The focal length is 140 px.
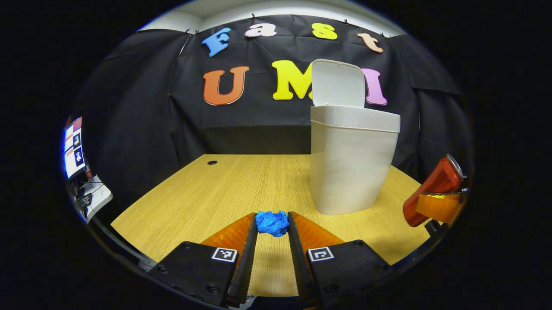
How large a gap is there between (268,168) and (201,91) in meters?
0.648

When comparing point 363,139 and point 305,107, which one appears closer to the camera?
point 363,139

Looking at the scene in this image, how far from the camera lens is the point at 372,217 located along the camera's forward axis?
0.225 metres

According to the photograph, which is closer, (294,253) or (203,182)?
(294,253)

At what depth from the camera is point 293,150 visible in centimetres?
67.9

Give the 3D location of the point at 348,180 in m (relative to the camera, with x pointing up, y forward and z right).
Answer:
(-0.042, 0.217, 0.131)

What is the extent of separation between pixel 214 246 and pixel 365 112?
10.05 inches

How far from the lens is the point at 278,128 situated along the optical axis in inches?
25.41

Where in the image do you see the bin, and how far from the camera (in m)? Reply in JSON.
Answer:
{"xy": [352, 163], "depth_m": 0.204}

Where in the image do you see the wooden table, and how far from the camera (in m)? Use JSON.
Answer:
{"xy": [241, 189], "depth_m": 0.365}

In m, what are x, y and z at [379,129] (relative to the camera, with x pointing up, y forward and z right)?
(0.055, 0.173, 0.172)

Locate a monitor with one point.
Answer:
(73,146)

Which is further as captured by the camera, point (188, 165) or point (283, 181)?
point (188, 165)

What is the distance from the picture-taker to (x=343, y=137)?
19.2 centimetres

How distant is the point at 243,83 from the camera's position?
2.044 ft

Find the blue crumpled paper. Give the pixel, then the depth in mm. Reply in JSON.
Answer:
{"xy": [271, 222], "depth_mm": 124}

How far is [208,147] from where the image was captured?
745 millimetres

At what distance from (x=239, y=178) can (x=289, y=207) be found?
0.681 feet

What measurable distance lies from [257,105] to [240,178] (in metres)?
0.429

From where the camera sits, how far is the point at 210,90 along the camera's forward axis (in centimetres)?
63.7

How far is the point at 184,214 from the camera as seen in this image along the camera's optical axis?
0.244m
